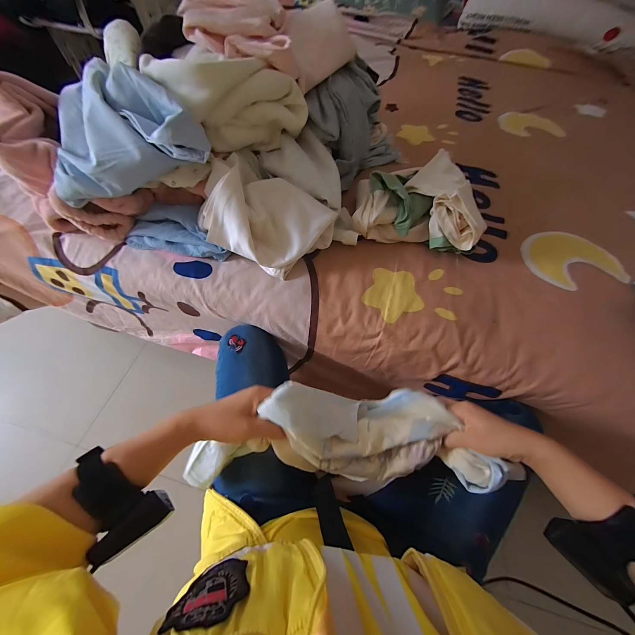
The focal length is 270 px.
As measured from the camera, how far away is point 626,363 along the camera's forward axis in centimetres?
45.2

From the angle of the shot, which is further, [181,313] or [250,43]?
[181,313]

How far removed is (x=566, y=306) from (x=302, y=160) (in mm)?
553

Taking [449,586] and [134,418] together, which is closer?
[449,586]

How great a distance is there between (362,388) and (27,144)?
0.744m

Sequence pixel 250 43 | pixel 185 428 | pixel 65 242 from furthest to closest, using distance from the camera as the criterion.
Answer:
pixel 65 242 → pixel 250 43 → pixel 185 428

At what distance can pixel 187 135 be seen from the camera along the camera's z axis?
0.371 m

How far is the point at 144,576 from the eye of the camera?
0.723 metres

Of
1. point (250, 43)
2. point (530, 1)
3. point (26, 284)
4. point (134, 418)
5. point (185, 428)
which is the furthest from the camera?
point (530, 1)

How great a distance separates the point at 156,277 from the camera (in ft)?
1.612

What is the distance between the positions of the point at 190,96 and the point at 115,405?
838 millimetres

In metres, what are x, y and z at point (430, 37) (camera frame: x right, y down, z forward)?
(0.449, -1.107, 1.061)

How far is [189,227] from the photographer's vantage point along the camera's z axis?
48.7 centimetres

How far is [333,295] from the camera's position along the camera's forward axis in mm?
481

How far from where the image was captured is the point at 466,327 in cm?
45.9

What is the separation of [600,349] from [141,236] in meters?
0.837

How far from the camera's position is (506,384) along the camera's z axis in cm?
45.9

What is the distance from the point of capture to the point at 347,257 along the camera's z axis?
514 millimetres

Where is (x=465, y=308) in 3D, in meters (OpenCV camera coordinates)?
(0.258, -0.015, 0.468)

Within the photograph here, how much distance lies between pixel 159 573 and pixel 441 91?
169.7 centimetres

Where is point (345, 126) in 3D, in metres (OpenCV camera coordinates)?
(0.053, -0.364, 0.512)

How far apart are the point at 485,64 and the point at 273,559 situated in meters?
1.561

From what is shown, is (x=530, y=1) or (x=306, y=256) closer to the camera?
(x=306, y=256)
